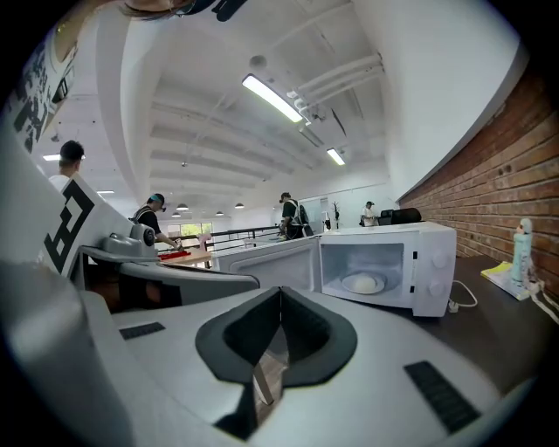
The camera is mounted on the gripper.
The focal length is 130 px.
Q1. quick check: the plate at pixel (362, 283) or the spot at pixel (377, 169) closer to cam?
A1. The plate at pixel (362, 283)

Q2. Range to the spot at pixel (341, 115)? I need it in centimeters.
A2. 218.0 centimeters

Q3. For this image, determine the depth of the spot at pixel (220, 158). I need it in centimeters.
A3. 391.8 centimeters

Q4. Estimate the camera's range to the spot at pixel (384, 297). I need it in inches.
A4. 12.9 inches

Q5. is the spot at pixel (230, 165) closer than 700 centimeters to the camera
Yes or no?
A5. Yes

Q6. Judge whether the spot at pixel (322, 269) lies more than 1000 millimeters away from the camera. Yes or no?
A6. No

